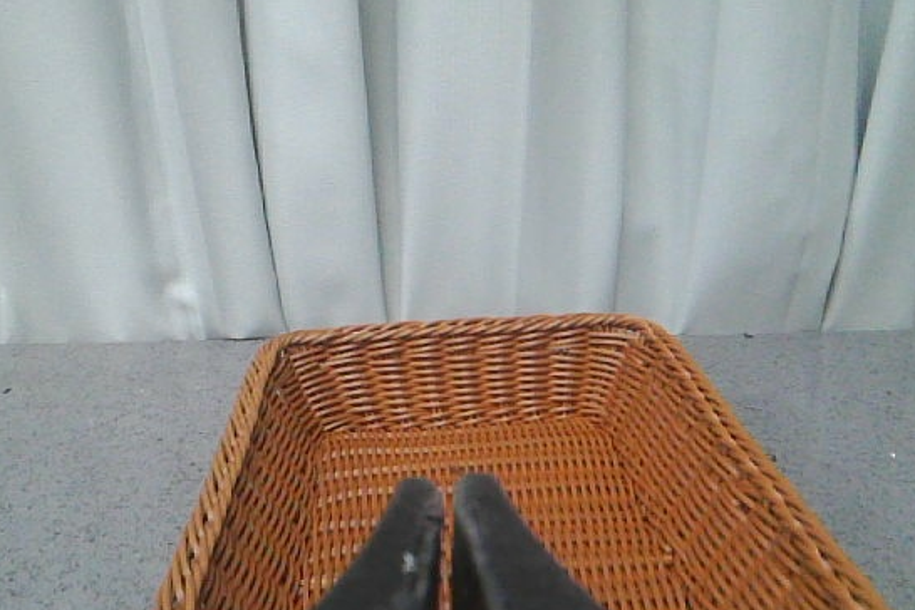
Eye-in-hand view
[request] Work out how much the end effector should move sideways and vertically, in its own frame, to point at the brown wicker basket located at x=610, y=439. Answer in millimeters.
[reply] 103 to the right, then 151 down
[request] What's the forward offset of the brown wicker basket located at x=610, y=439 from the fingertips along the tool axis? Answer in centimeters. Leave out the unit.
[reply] 33.1
